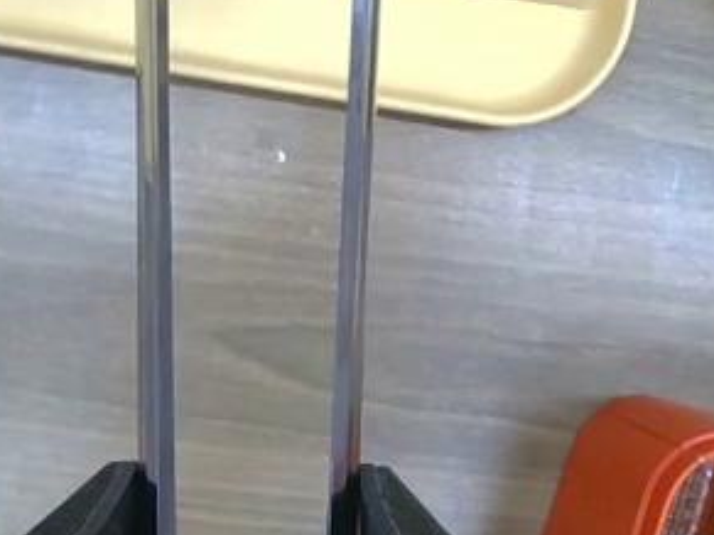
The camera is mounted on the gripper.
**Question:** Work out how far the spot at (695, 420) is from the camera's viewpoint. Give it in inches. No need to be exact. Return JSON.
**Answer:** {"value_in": 10}

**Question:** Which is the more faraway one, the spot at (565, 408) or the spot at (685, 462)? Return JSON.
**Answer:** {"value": "spot at (565, 408)"}

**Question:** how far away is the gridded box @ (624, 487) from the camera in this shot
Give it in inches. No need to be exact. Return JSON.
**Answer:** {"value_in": 10}

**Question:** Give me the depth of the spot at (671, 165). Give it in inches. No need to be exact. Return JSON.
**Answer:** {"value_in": 12}

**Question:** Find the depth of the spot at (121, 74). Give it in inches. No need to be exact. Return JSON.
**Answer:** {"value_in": 11}

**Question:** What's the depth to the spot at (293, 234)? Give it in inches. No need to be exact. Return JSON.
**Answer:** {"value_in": 11}

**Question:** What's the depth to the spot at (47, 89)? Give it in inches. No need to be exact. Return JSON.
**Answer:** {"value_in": 11}

